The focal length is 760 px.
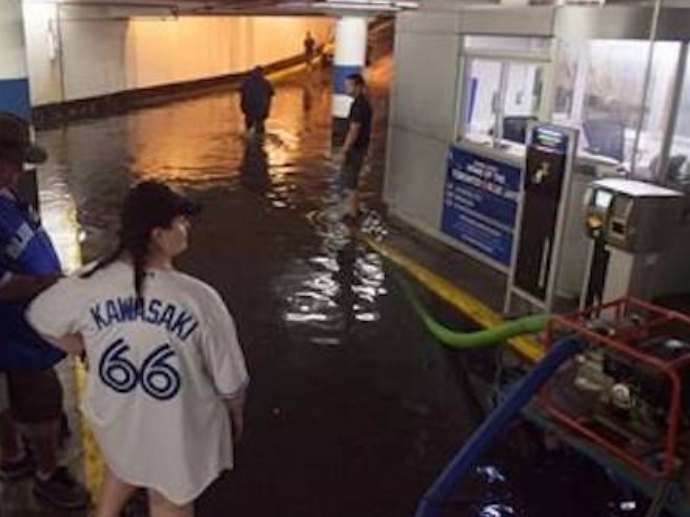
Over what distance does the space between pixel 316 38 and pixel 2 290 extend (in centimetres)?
3682

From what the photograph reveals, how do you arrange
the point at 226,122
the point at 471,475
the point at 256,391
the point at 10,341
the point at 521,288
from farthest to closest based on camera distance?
the point at 226,122, the point at 521,288, the point at 256,391, the point at 471,475, the point at 10,341

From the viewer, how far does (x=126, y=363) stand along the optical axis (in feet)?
9.07

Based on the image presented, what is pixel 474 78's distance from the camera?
8784 millimetres

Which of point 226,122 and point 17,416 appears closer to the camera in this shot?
point 17,416

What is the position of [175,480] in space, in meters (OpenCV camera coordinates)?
(-0.66, 0.86, 2.89)

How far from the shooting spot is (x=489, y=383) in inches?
232

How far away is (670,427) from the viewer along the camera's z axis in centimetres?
370

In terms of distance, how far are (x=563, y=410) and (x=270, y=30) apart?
106ft

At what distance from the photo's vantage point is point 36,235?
3.56m

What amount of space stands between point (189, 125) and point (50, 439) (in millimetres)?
16547

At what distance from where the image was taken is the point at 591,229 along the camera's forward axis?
18.9 feet

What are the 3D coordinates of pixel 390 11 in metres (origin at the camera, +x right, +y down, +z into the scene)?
(1.14, -6.29, 19.63)

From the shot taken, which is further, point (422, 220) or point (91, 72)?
point (91, 72)

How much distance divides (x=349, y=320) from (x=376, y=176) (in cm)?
680

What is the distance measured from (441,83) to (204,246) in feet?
11.2

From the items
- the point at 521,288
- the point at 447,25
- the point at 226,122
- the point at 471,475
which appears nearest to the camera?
the point at 471,475

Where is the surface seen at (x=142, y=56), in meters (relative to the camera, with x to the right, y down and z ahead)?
(-6.86, -6.83, 25.60)

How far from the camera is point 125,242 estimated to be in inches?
107

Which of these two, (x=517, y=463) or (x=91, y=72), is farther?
(x=91, y=72)

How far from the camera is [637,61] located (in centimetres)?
704

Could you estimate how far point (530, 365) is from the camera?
6.06 metres

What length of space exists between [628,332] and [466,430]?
1376 mm
